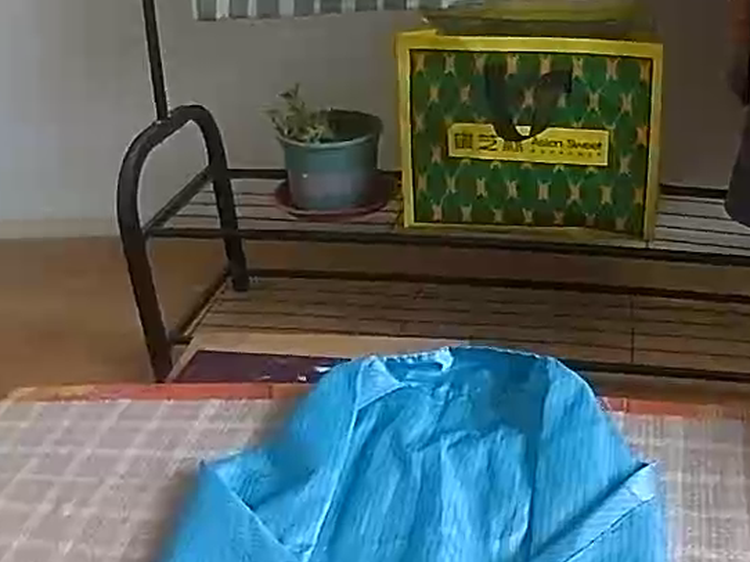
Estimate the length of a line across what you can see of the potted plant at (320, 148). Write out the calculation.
Physical size ≈ 13.3 cm
Edges: (282, 149), (376, 147)
Apparent size = √((376 − 282)² + (149 − 147)²) = 94 px
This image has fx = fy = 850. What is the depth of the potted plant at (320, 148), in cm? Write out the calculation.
Depth = focal length × physical size ÷ apparent size = 850 × 13.3 ÷ 94 = 120.3 cm
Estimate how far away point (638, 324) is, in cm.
132.9
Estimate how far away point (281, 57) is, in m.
1.391
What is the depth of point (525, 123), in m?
1.016
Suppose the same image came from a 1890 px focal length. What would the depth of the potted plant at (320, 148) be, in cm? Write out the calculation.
Depth = focal length × physical size ÷ apparent size = 1890 × 13.3 ÷ 94 = 267.4 cm
